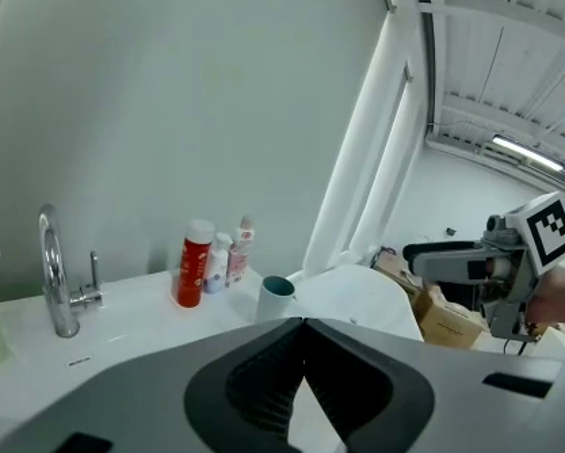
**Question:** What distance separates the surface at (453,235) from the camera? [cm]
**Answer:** About 302.7 centimetres.

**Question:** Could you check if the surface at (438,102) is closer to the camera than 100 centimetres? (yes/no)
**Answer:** No.

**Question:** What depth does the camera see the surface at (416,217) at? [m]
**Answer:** About 3.345 metres.

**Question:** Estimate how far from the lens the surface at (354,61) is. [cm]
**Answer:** About 91.6 centimetres.

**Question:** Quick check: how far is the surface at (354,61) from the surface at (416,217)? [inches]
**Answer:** About 130.8 inches.

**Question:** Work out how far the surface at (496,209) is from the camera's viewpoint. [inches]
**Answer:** About 100.1 inches.

